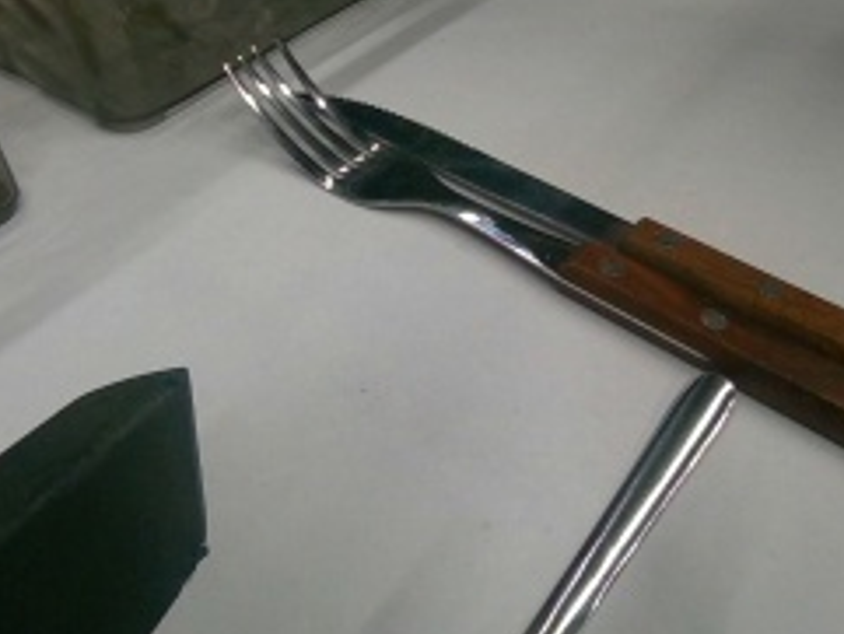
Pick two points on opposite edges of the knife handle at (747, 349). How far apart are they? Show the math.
Physical size ≈ 1.5 cm
Endpoints: (733, 377), (762, 321)
Apparent size = √((762 - 733)² + (377 - 321)²) = 63 px
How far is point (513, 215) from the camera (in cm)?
19.6
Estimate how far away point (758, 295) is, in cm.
17.7
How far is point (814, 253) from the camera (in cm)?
20.7
